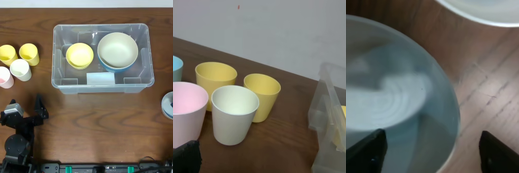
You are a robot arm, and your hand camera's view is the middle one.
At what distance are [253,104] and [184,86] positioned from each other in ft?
0.375

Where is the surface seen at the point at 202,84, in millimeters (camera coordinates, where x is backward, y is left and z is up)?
(-318, 103, 4)

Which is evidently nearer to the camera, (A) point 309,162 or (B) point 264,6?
(A) point 309,162

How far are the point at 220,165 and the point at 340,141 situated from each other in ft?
0.599

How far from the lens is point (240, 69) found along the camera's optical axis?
56.4 centimetres

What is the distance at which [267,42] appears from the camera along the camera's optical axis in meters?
0.598

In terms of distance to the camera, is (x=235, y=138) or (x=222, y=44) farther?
(x=222, y=44)

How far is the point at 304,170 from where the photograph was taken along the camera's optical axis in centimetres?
27.9

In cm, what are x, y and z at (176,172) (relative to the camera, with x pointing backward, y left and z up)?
(-7.8, 3.7, -3.9)

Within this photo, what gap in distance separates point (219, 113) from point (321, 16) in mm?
451

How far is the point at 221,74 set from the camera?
0.365m

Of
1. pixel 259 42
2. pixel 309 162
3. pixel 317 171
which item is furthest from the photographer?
pixel 259 42

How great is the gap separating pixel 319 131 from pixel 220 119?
21.8 cm

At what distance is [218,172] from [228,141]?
5.0cm

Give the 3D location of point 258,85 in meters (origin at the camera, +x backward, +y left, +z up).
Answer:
(-0.368, 0.001, 0.002)

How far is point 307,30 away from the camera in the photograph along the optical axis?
1.786 ft

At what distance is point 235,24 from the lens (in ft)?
1.959

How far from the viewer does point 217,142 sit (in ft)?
0.972

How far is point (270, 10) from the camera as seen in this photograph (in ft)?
1.789

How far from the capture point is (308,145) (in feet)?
1.092

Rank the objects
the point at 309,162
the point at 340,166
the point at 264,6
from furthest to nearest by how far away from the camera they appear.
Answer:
the point at 264,6 → the point at 309,162 → the point at 340,166

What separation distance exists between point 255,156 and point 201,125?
103 mm

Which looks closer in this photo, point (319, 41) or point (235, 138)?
point (235, 138)
